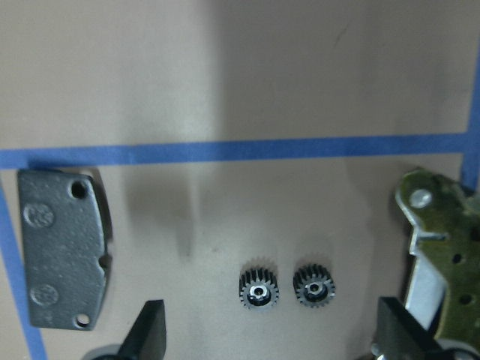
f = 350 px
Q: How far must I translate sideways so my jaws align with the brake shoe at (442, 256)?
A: right 8.7 cm
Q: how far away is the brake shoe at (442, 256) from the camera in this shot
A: 17.3 cm
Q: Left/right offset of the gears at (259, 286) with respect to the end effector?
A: left 0.3 cm
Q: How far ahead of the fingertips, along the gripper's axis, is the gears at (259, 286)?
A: 2.9 cm
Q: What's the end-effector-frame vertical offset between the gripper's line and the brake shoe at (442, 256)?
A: up 1.9 cm
